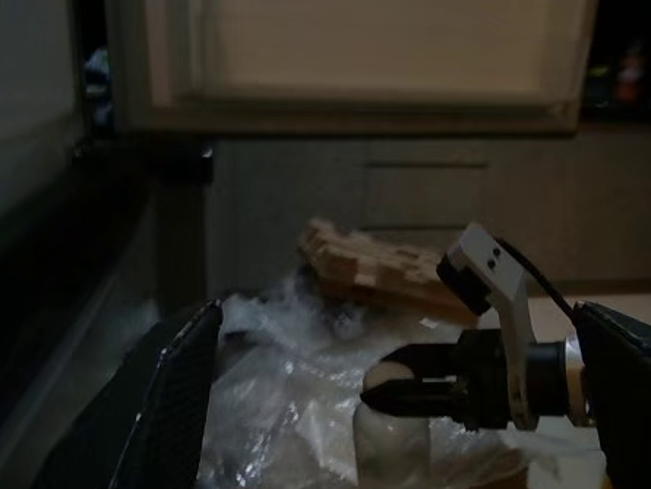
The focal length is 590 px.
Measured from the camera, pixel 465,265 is 0.361 meters away.
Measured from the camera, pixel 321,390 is 0.904 meters away.
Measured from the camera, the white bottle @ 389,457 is 0.439 meters away.
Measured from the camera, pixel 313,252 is 1.050 meters away.
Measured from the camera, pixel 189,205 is 0.825 meters away.
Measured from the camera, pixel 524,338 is 0.371 meters away.
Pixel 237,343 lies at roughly 1.018 meters from the camera.
